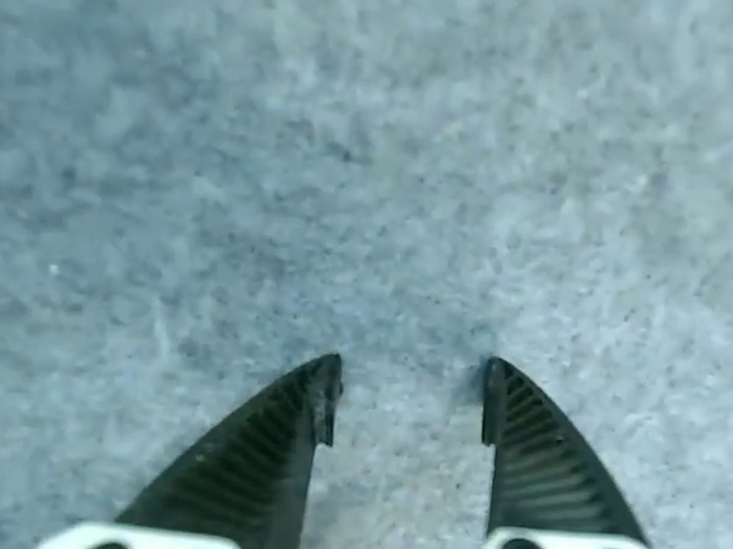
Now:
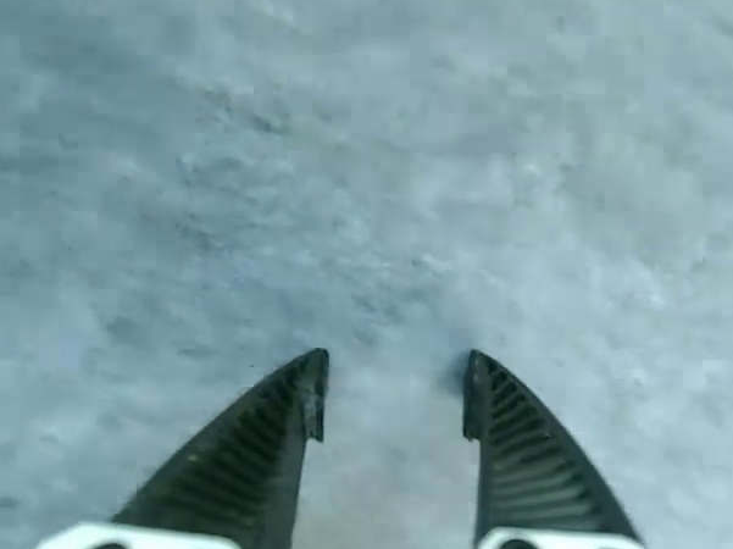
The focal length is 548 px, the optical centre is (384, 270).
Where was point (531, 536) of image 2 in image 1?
on the gripper
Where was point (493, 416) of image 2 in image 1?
on the gripper
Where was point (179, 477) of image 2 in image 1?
on the gripper
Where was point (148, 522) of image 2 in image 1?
on the gripper
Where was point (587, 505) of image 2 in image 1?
on the gripper
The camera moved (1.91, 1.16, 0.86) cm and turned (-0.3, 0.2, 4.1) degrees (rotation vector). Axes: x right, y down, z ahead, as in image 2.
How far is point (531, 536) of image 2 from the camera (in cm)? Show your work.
Same point in image 1: it moves with the camera, so can't triangulate
Depth ≈ 8.1 cm
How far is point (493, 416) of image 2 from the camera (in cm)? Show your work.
Same point in image 1: it moves with the camera, so can't triangulate
Depth ≈ 11.1 cm
